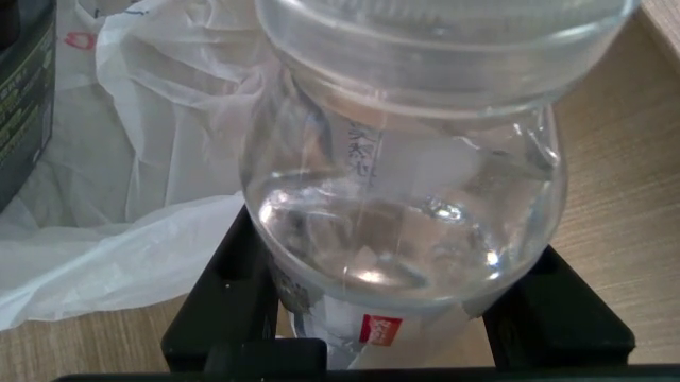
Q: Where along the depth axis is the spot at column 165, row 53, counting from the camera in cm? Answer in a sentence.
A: It's about 26.2 centimeters away.
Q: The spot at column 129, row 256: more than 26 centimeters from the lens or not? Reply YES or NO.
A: NO
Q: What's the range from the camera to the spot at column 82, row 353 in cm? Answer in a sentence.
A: It's roughly 17.9 centimeters from the lens.
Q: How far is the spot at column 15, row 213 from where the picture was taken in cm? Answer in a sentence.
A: I'd estimate 17.8 centimeters.
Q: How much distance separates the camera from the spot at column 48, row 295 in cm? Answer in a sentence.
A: It's roughly 12.5 centimeters from the lens.
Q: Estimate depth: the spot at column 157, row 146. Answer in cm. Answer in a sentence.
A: Its depth is about 23.4 centimeters.
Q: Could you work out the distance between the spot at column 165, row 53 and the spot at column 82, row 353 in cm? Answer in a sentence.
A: They're about 20.7 centimeters apart.
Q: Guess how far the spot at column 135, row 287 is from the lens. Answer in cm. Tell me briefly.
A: Maybe 13.9 centimeters.
